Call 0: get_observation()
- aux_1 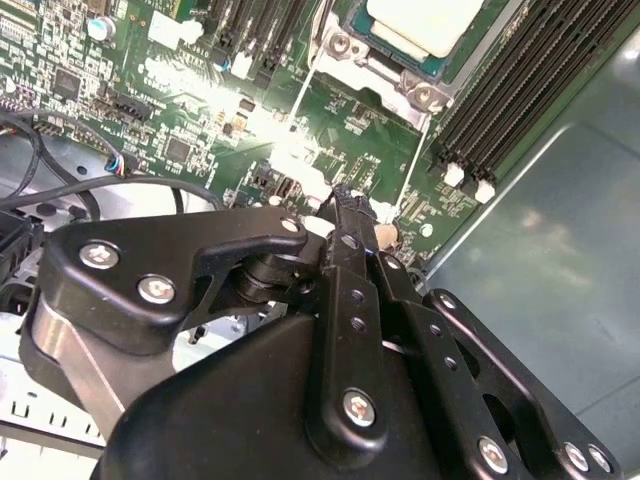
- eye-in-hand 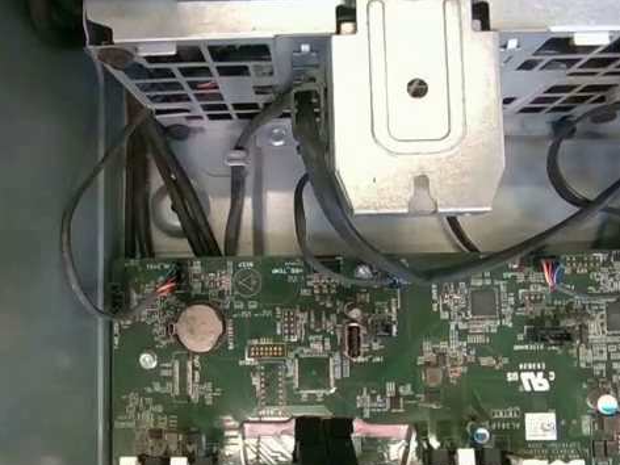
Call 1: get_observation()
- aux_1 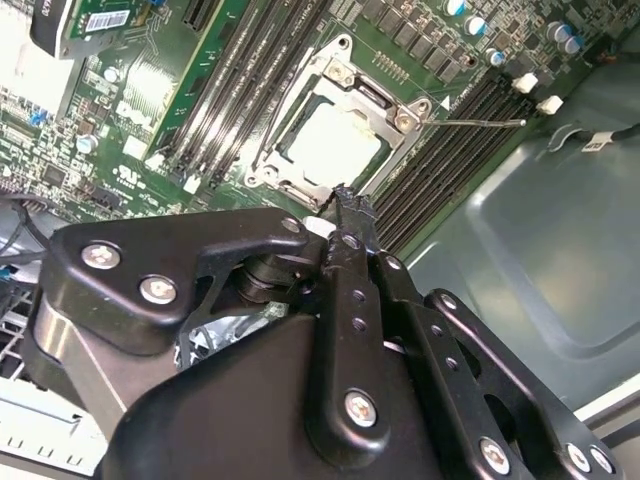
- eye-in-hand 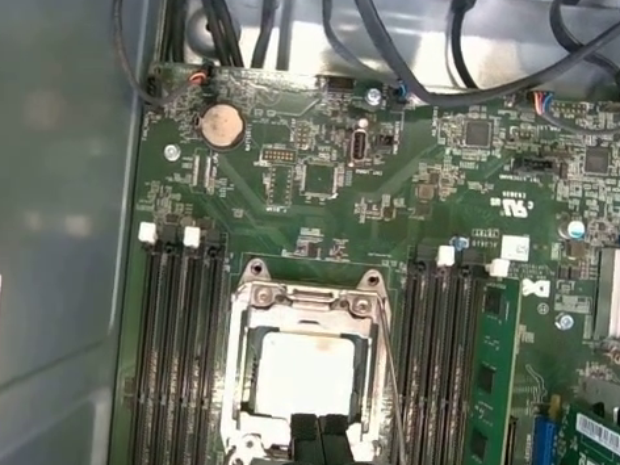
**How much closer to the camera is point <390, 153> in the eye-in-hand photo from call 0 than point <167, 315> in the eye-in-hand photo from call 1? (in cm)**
9.5 cm

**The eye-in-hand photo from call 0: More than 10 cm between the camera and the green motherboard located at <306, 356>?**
yes

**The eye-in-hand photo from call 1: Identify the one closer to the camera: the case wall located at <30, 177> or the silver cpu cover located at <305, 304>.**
the case wall

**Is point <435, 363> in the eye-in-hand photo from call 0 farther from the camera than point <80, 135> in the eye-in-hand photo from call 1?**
yes

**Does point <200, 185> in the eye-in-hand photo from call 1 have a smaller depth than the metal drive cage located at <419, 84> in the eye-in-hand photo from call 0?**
no

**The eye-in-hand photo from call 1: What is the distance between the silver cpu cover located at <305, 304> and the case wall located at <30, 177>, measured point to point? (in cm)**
13.0 cm

